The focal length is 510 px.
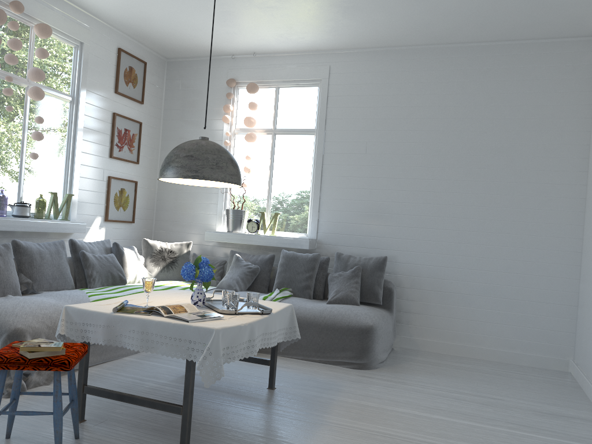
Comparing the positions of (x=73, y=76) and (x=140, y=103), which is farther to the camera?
(x=140, y=103)

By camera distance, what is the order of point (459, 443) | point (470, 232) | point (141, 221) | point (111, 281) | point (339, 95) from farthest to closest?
point (141, 221), point (339, 95), point (470, 232), point (111, 281), point (459, 443)

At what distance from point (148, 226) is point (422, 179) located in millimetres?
3900

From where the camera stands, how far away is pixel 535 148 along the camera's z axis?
19.0 ft

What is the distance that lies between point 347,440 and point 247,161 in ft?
15.1

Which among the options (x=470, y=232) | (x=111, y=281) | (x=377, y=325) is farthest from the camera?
(x=470, y=232)

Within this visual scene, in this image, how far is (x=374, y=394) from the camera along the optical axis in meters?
4.25

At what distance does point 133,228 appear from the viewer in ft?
23.3

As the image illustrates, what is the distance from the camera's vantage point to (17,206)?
521cm

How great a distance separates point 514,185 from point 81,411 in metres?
4.96

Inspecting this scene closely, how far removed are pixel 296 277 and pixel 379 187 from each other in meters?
1.56

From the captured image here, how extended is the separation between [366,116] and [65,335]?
4.57m

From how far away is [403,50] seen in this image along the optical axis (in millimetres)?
6343

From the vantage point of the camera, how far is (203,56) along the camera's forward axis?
7262 mm

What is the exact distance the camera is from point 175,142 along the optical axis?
293 inches

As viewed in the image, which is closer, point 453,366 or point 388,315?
point 453,366

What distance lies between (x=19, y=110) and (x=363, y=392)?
4439mm

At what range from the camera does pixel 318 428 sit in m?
3.41

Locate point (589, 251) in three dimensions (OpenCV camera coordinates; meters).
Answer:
(2.98, 0.21, 5.21)

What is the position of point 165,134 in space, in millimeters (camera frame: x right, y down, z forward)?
(-1917, -1410, 7503)

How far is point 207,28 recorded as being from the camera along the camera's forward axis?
6.21 metres

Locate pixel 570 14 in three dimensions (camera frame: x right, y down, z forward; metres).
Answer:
(2.75, -2.17, 5.14)

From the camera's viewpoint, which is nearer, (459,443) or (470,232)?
(459,443)
